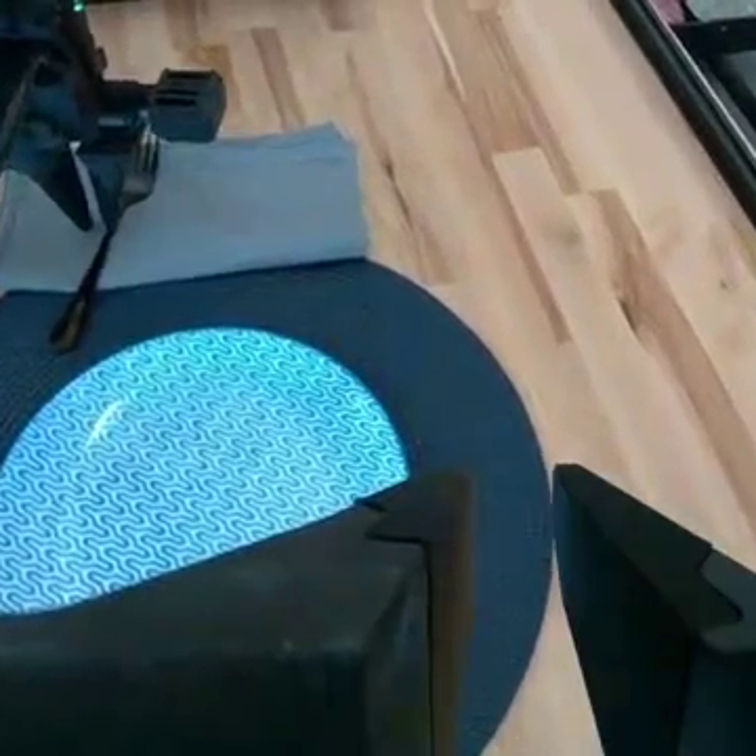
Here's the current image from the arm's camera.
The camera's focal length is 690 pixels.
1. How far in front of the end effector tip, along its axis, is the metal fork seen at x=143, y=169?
34.7 cm
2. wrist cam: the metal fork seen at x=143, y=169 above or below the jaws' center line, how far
Up by 3.0 cm
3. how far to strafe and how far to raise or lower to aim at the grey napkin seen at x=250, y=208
Left by 15.1 cm, up by 0.1 cm
